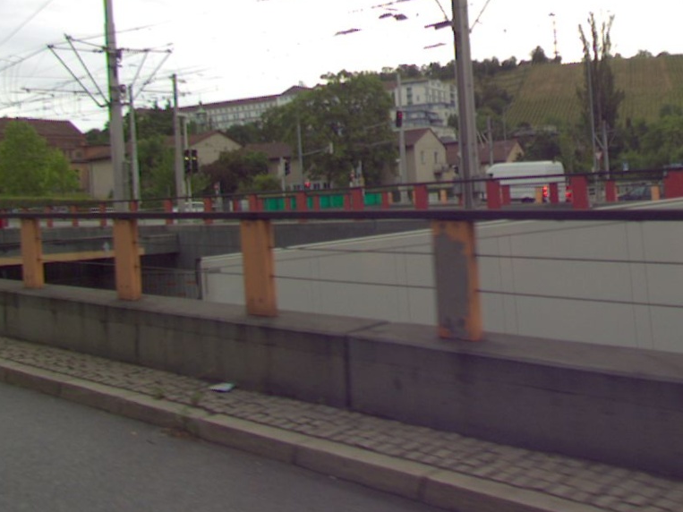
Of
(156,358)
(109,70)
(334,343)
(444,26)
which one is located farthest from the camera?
(109,70)

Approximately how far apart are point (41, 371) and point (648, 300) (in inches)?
237

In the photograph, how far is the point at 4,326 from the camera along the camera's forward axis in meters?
10.3

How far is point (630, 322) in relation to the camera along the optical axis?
6.05 metres

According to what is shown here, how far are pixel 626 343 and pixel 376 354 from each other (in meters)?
2.63

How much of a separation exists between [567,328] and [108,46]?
3518 centimetres

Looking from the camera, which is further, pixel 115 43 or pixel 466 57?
pixel 115 43

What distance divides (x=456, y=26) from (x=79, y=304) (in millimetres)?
15050

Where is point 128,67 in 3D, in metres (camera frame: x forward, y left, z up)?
(39.68, 8.85, 7.86)

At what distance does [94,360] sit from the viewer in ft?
27.9

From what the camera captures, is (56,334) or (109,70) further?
(109,70)

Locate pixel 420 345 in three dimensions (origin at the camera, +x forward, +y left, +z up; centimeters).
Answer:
(769, -70, -74)

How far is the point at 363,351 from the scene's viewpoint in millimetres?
8252

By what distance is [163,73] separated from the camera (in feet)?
130

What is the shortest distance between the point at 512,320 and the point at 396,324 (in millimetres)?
1299

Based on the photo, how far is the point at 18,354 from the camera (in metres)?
9.77

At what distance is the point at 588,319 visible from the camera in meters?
6.31

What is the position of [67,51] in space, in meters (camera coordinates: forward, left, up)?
(37.06, 10.51, 7.87)

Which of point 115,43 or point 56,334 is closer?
point 56,334

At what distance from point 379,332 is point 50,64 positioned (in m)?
32.9

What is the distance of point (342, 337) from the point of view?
846 cm

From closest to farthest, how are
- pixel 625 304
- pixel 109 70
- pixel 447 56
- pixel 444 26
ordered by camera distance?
1. pixel 625 304
2. pixel 444 26
3. pixel 447 56
4. pixel 109 70

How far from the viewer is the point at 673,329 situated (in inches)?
228
